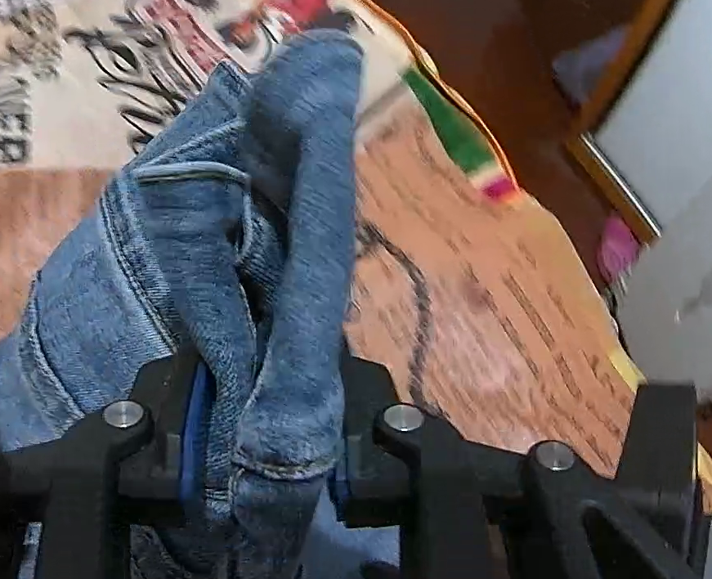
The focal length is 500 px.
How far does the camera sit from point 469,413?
12.92 inches

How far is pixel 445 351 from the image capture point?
353 millimetres

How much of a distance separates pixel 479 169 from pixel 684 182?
3.479ft

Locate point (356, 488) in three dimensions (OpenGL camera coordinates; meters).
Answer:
(0.001, -0.031, -0.075)

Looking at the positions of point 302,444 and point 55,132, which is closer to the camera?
point 302,444

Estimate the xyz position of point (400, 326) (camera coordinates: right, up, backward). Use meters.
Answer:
(0.033, -0.027, -0.362)

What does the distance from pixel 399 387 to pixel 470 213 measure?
0.164 metres

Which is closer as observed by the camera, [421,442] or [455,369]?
[421,442]

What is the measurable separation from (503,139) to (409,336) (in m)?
1.202

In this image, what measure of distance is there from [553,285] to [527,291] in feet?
0.088

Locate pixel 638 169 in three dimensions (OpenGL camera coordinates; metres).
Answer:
(0.841, 0.301, -1.282)

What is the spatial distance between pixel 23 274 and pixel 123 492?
28.9 cm

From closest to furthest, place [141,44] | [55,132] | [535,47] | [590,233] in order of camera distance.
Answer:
[55,132]
[141,44]
[590,233]
[535,47]

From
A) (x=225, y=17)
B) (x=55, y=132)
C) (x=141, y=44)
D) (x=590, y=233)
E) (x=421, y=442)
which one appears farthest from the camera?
(x=590, y=233)

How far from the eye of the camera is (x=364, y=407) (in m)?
0.090

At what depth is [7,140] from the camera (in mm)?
298

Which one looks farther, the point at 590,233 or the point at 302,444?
the point at 590,233

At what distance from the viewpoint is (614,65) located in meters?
1.183

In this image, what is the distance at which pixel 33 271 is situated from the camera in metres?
0.288

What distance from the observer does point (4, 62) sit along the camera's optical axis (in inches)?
16.39

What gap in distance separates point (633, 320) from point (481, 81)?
36.28 inches

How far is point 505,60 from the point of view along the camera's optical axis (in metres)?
1.651

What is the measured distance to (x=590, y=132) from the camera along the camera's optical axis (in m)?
1.370
